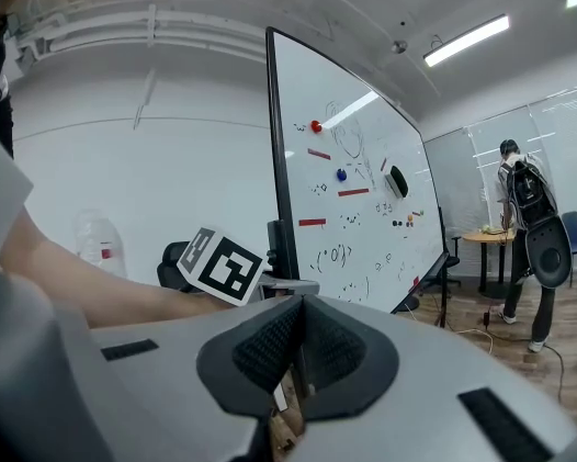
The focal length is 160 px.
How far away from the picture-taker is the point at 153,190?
1106mm

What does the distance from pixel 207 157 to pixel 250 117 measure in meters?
0.602

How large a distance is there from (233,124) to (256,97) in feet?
1.531

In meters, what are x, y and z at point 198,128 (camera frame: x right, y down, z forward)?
(-0.829, -0.886, 1.231)

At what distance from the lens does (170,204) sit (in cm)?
116.6

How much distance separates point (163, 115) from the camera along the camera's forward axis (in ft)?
3.614

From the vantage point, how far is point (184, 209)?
1.210 meters

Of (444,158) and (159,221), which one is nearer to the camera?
(159,221)

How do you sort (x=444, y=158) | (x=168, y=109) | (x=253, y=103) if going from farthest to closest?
1. (x=444, y=158)
2. (x=253, y=103)
3. (x=168, y=109)

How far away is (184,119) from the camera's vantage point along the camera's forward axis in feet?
3.869

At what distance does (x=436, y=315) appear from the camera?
1429mm

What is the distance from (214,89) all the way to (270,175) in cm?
109.3

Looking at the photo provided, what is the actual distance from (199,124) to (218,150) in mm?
328

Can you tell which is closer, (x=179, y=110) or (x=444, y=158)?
(x=179, y=110)

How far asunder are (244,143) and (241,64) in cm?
112.9

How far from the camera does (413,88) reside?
6.314 ft

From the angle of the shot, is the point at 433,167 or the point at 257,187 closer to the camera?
the point at 257,187

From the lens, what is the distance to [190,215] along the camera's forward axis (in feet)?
4.024

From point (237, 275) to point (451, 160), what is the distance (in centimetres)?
343.8

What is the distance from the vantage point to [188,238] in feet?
3.999

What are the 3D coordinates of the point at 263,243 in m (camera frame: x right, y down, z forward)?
(-0.218, 0.108, 1.464)

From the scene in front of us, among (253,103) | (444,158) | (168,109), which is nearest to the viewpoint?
(168,109)

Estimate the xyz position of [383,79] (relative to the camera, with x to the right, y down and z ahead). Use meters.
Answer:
(1.520, -2.453, 1.792)
